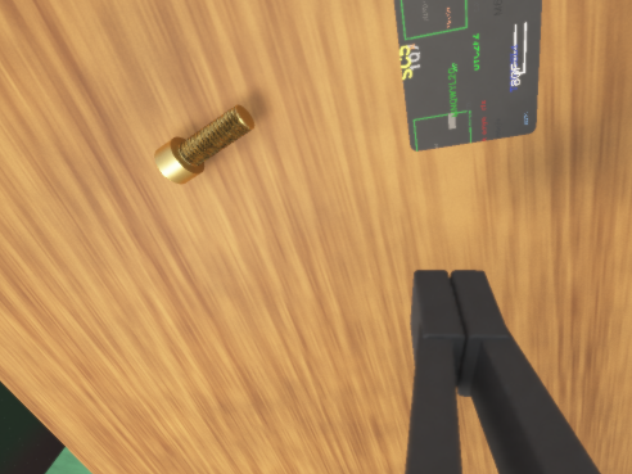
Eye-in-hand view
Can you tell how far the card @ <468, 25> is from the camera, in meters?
0.134 meters
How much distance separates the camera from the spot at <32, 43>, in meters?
0.167 meters
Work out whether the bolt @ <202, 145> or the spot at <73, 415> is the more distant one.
The spot at <73, 415>
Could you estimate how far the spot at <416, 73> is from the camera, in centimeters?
14.6 centimeters
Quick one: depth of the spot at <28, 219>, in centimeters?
21.6 centimeters
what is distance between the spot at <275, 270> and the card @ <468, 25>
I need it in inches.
5.8 inches
